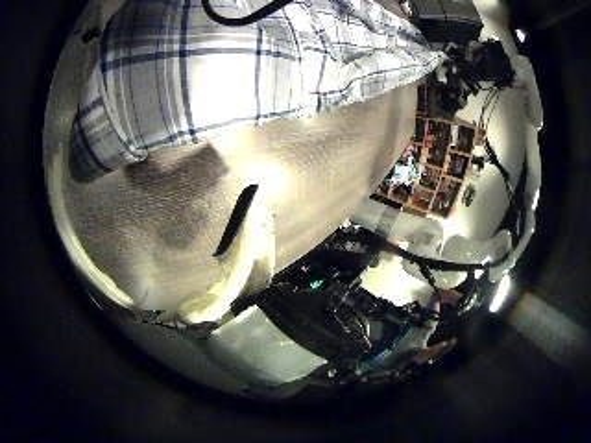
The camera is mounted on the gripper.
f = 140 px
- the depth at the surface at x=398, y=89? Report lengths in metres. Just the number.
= 0.317
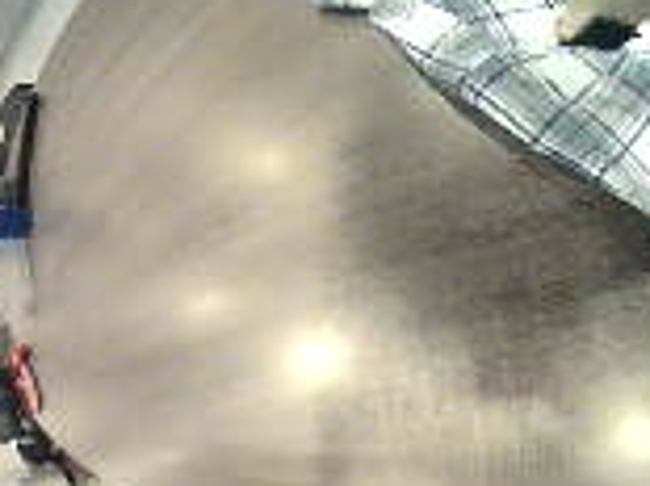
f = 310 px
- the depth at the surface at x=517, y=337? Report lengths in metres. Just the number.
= 0.137
